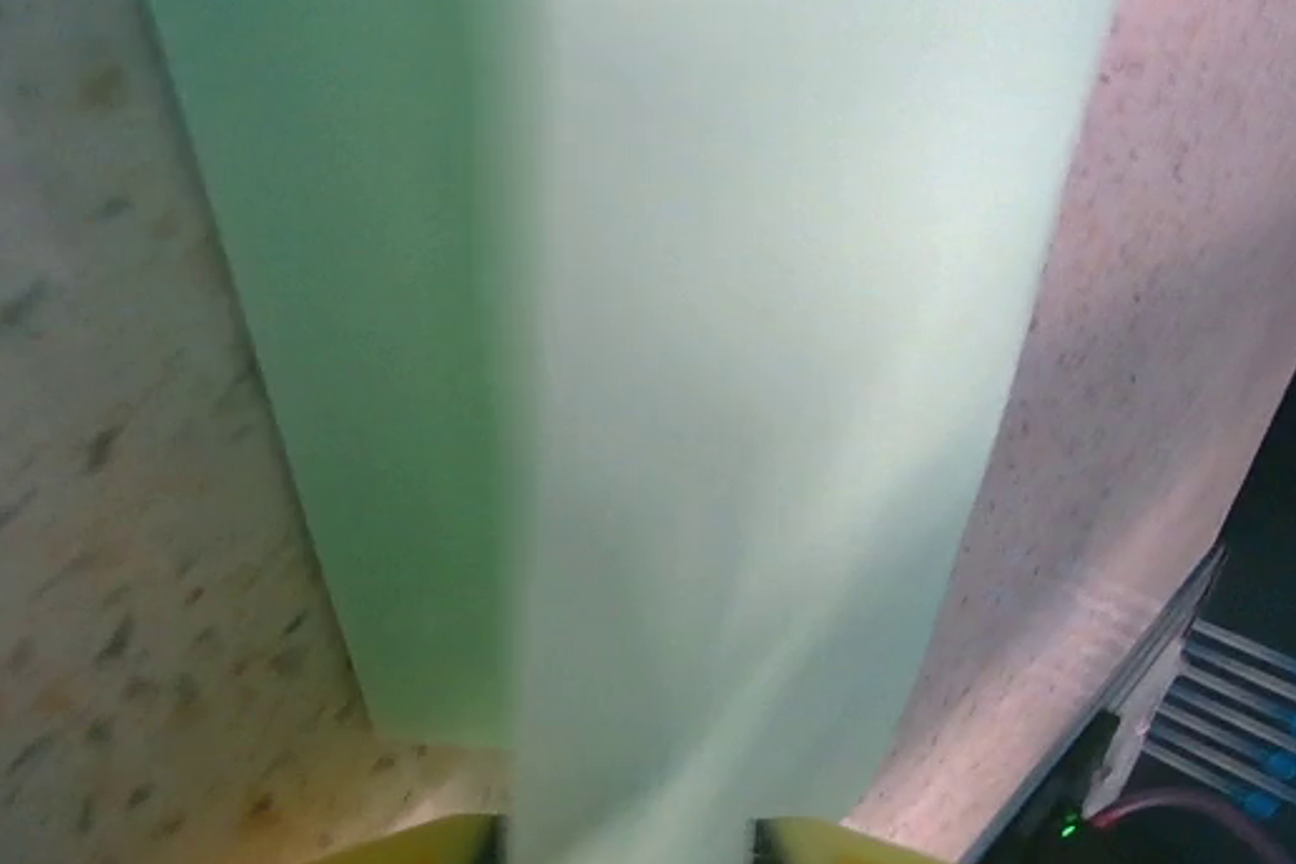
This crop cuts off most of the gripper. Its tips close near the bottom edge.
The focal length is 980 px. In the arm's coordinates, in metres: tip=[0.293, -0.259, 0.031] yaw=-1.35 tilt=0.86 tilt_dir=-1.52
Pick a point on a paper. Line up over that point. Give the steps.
Paper: at (744, 355)
Where the gripper would land: (571, 817)
Error right in the image ≈ 0.024 m
Error up in the image ≈ 0.043 m
Image right, in the arm's axes = (cos(yaw), sin(yaw)) = (cos(-1.35), sin(-1.35)) = (0.219, -0.976)
Image up, in the arm's axes = (-sin(yaw), cos(yaw)) = (0.976, 0.219)
Move = error right × image right + error up × image up = 0.024 × (0.219, -0.976) + 0.043 × (0.976, 0.219) = (0.047, -0.014) m
Goal = tip + move = (0.293, -0.259) + (0.047, -0.014) = (0.340, -0.273) m
Length of the move = √(0.047² + (-0.014)²) = 0.049 m
Lined up before the move (within 0.02 m)? 0.049 ≥ 0.02, so no
